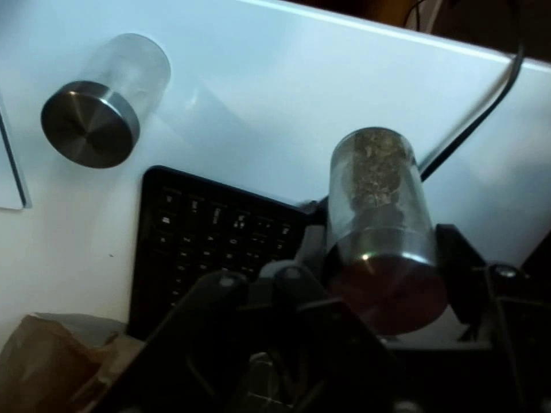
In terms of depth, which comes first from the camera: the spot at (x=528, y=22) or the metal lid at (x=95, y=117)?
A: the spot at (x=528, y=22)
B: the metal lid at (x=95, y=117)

B

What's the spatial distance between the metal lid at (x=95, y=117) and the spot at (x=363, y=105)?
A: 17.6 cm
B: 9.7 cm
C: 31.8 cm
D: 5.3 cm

A

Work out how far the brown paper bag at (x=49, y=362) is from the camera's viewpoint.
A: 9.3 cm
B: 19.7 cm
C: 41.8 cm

C

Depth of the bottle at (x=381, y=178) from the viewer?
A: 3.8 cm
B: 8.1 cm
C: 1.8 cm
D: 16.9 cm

D

